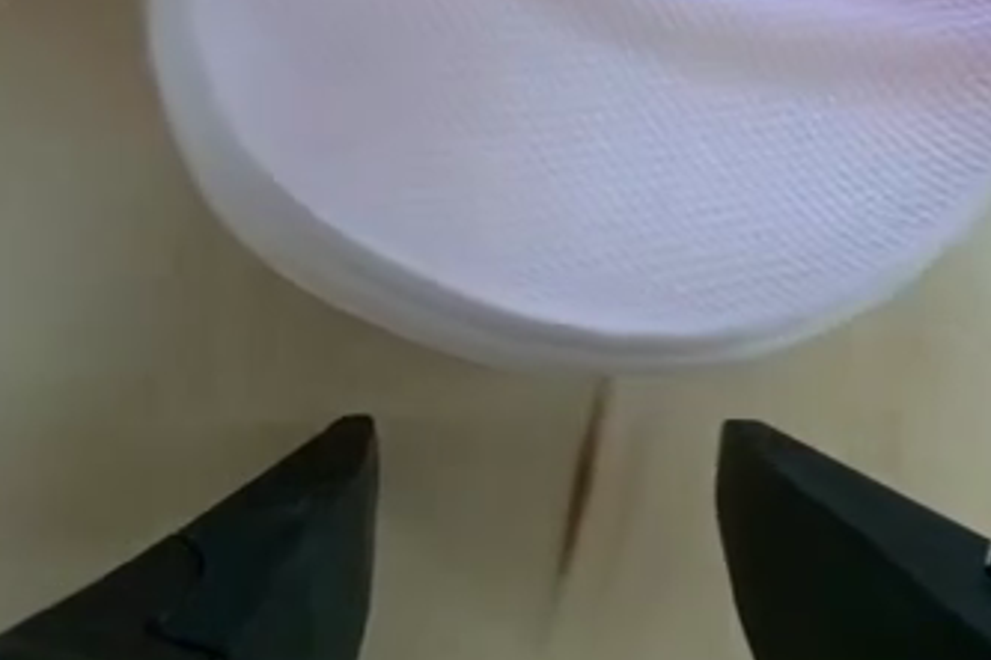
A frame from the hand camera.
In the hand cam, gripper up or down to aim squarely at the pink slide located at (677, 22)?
Up.

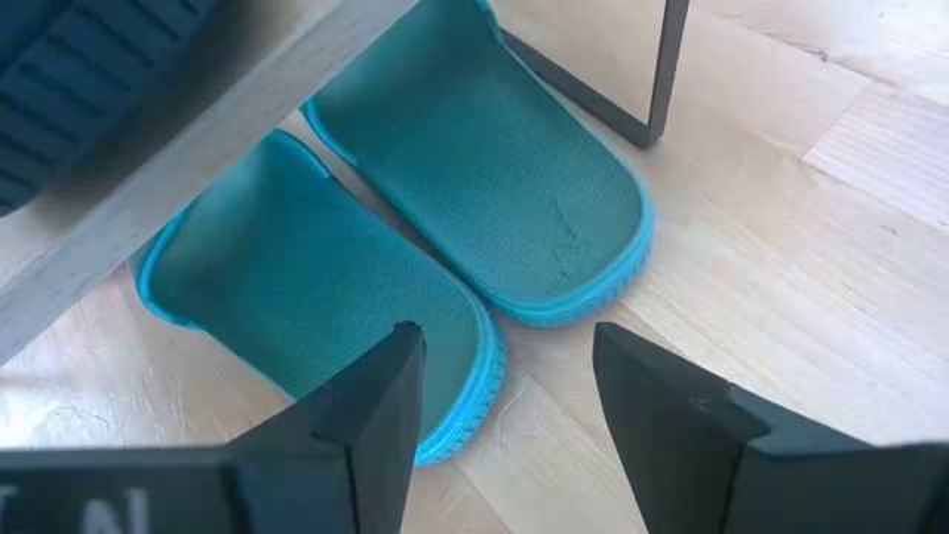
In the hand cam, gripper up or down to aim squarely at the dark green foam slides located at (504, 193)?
Up.

